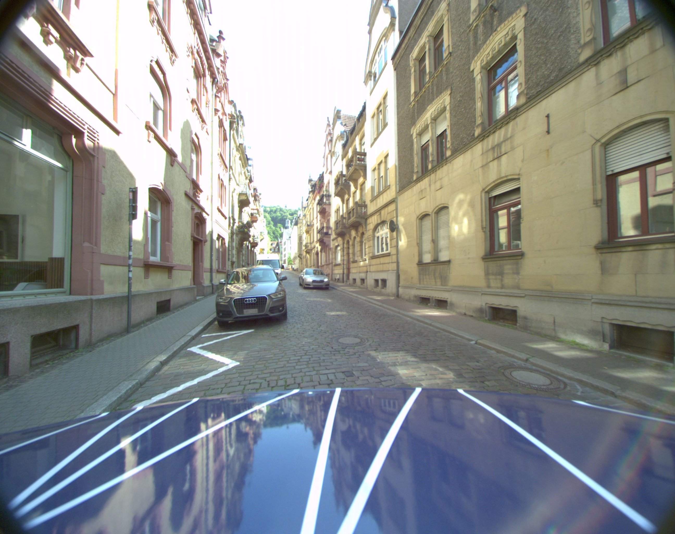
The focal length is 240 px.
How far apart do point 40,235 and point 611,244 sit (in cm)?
1146

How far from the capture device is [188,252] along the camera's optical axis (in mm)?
9490

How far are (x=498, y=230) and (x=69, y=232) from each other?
9.73 m

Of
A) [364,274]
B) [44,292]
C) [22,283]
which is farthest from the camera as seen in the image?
[364,274]

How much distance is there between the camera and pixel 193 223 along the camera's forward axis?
971 centimetres

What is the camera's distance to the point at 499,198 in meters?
6.27

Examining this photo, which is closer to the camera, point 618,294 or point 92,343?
point 618,294

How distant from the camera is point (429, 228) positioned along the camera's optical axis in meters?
9.22

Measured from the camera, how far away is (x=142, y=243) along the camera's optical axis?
621cm

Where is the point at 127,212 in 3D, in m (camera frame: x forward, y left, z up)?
(5.12, 4.55, 1.24)

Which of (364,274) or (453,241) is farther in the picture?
(364,274)

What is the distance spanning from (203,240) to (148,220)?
4329 millimetres

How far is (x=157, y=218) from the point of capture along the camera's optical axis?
24.7ft

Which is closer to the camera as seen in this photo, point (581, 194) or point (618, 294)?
point (618, 294)

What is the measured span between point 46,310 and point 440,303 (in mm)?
9367

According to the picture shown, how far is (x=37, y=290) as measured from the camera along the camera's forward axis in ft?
16.8

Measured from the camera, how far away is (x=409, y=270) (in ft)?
33.7

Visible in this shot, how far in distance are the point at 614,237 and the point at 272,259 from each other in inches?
685

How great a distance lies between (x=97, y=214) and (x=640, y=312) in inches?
382

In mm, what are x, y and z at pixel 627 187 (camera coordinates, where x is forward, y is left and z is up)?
(4380, -5342, 1506)

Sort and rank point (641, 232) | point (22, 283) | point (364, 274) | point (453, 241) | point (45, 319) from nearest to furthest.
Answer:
point (45, 319)
point (641, 232)
point (22, 283)
point (453, 241)
point (364, 274)

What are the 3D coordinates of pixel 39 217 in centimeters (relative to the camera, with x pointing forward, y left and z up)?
(520, 657, 115)

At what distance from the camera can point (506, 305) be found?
19.2 ft
